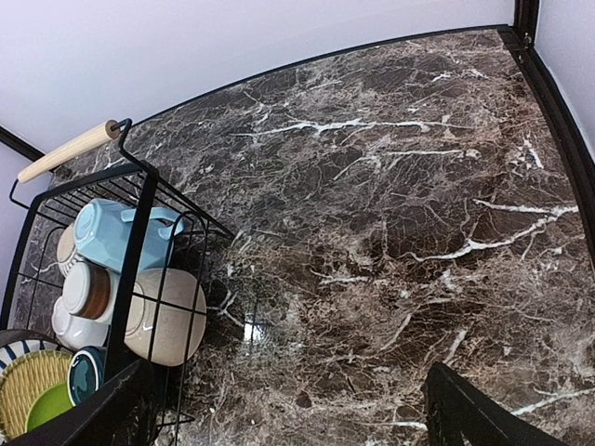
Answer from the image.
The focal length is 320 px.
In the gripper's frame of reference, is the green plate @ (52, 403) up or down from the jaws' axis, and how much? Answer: 220 mm down.
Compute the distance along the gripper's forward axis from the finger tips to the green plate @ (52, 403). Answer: Approximately 83 mm.
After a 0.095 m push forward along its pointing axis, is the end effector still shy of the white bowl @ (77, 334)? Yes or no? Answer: Yes.
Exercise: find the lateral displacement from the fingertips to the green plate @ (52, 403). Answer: 283 mm to the left.
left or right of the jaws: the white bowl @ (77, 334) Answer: Left.
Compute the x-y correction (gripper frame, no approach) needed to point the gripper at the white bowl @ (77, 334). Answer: 289 mm to the left and 200 mm down.
